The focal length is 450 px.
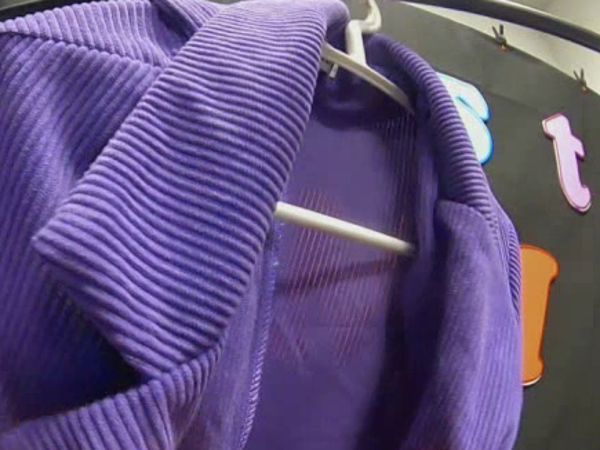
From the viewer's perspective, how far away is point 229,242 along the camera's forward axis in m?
0.11

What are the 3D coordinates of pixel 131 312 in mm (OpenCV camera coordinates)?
(-37, 22, 91)

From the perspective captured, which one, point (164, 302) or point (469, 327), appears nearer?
point (164, 302)

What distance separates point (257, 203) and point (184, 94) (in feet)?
0.13

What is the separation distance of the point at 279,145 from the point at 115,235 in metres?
0.05

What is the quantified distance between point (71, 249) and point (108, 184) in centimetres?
2.1

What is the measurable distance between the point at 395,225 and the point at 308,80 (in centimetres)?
10.3

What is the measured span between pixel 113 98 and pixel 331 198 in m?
0.12

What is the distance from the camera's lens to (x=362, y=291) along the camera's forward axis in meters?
0.20

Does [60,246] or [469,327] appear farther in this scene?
[469,327]

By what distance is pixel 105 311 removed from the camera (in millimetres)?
88

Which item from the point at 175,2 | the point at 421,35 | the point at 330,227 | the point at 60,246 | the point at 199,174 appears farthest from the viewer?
the point at 421,35

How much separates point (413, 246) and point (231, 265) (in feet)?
0.41

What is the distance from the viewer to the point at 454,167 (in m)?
0.20

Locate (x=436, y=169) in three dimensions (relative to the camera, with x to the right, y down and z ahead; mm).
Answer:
(69, -31, 209)

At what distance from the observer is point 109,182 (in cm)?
9.6

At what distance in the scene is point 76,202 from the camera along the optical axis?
9.1 centimetres

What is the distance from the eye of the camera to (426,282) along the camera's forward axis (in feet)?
0.64

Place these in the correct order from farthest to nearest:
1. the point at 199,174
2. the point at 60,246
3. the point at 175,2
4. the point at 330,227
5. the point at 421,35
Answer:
the point at 421,35
the point at 330,227
the point at 175,2
the point at 199,174
the point at 60,246

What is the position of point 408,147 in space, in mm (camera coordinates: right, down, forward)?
(60, -45, 225)

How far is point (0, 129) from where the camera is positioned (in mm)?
103

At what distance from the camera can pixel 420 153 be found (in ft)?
0.71

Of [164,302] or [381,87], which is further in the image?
[381,87]
